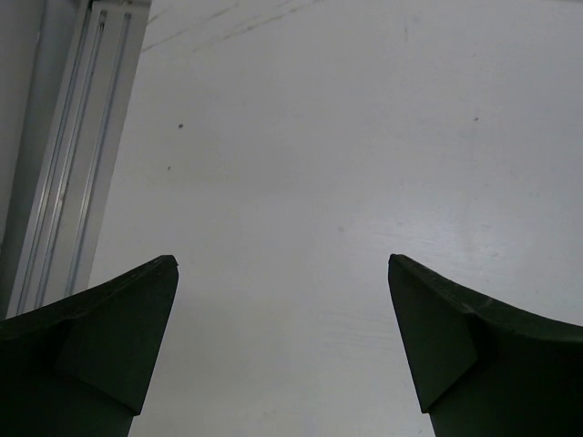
| the aluminium rail located at [67, 155] depth (from camera) (centimetres) | 40 |
| the aluminium rail located at [67, 155] → pixel [284, 125] length (centimetres) | 25 |
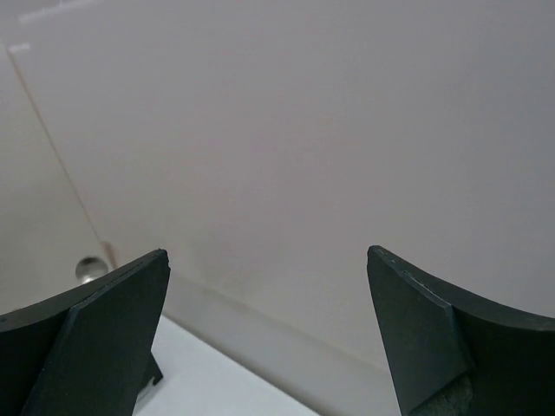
| the pale wall located at [347, 130] depth (from camera) (centimetres) | 26 |
| the pale wall located at [347, 130] → pixel [516, 54] length (centimetres) | 11 |
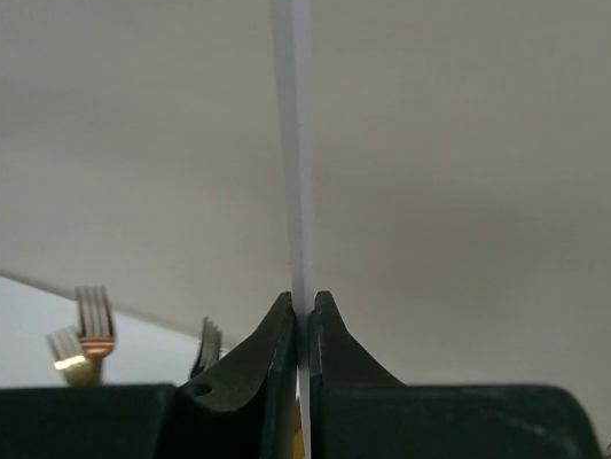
| pixel [217, 166] depth (from camera) (centimetres) | 43 |
| pixel [273, 147] → pixel [139, 359] length (centimetres) | 32 |
